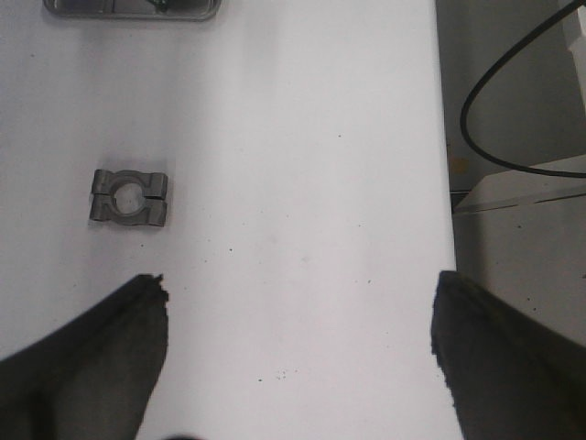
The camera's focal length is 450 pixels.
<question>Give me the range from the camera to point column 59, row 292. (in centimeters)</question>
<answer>32.2 cm</answer>
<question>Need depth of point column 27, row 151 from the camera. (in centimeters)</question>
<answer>34.7 cm</answer>
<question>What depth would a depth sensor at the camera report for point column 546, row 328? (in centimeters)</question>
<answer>8.5 cm</answer>
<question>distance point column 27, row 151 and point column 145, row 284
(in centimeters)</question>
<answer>30.2 cm</answer>
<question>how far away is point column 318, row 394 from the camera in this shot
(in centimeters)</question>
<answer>30.9 cm</answer>
